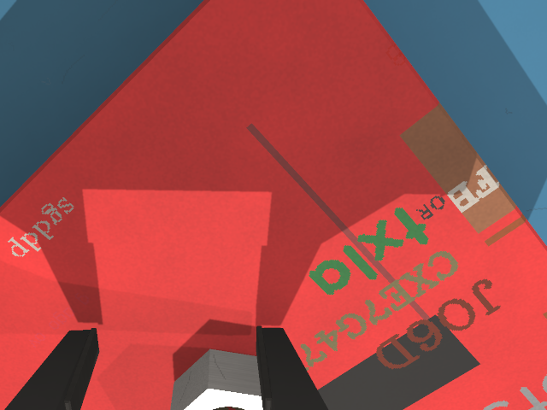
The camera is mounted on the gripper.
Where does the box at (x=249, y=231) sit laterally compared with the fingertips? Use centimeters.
1.7 cm to the right.
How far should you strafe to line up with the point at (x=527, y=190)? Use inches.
5.4 in to the right.
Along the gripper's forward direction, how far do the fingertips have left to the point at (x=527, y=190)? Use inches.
Approximately 3.5 in.
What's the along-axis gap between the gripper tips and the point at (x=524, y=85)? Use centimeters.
Approximately 8.8 cm.
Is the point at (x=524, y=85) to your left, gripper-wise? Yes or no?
No.
